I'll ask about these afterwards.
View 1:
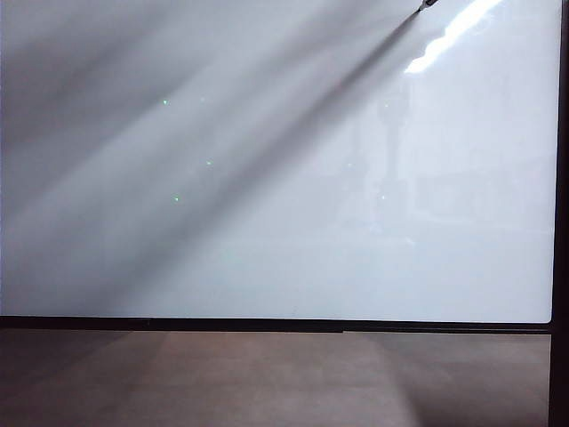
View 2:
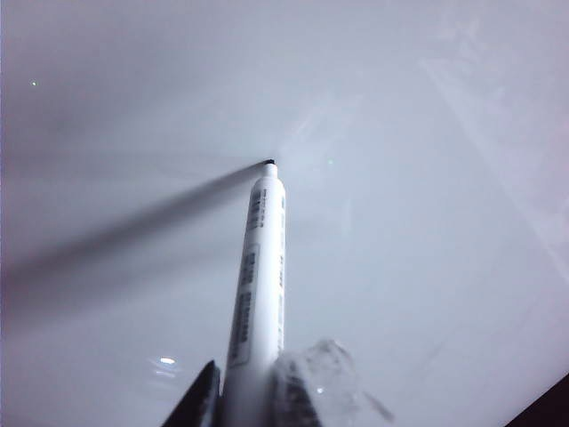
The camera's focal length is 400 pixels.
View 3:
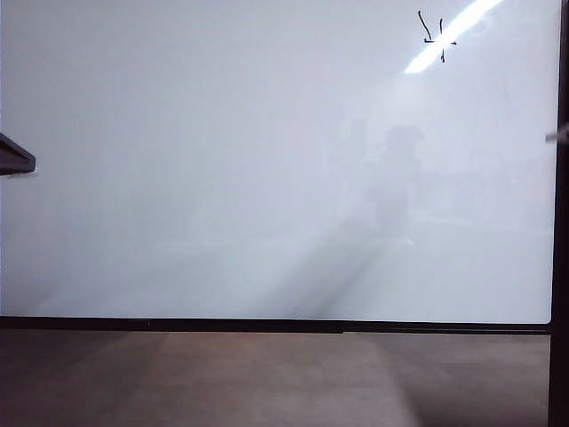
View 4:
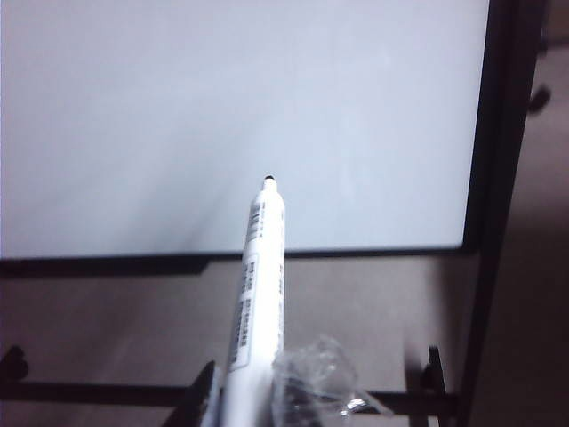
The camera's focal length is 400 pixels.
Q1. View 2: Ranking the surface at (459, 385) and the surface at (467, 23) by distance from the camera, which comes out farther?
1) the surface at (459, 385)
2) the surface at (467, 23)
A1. 1) the surface at (459, 385)

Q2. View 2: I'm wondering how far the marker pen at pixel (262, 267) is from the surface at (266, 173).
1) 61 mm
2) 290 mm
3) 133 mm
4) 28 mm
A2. 1) 61 mm

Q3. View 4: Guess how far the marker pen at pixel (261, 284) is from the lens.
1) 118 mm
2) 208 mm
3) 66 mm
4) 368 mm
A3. 1) 118 mm

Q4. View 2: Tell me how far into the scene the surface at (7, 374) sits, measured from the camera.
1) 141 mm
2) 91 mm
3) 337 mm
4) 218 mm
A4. 3) 337 mm

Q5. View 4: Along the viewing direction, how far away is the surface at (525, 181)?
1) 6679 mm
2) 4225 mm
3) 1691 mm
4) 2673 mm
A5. 3) 1691 mm

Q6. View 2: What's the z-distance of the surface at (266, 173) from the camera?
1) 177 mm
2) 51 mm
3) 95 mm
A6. 1) 177 mm

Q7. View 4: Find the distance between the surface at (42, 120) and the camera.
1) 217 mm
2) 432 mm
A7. 2) 432 mm

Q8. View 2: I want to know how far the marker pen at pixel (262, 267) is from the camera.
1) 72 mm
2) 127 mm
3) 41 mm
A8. 2) 127 mm

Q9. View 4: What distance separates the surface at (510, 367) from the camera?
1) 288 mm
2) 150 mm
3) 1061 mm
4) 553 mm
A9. 3) 1061 mm

